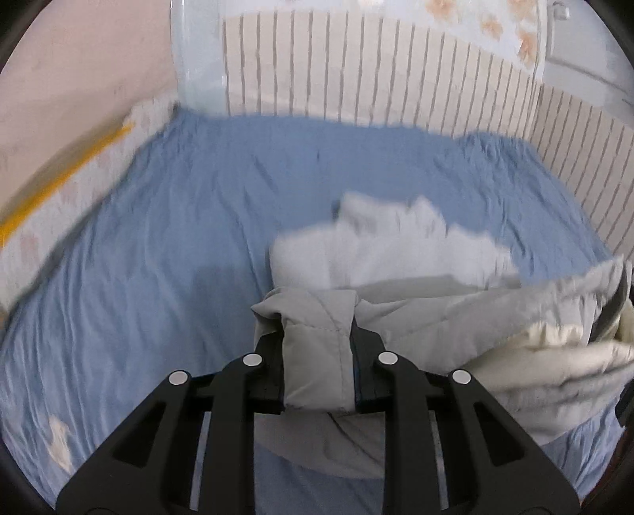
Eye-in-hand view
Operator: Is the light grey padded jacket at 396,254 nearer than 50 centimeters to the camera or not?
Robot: yes
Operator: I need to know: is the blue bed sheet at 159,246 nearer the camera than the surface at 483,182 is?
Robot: yes
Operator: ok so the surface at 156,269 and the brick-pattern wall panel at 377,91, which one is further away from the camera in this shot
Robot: the brick-pattern wall panel at 377,91
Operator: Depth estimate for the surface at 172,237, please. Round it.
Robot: ~44 centimeters
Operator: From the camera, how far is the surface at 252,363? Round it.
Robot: ~7 centimeters
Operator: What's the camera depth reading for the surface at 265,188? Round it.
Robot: ~59 centimeters
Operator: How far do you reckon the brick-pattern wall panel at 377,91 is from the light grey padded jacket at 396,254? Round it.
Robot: ~98 centimeters
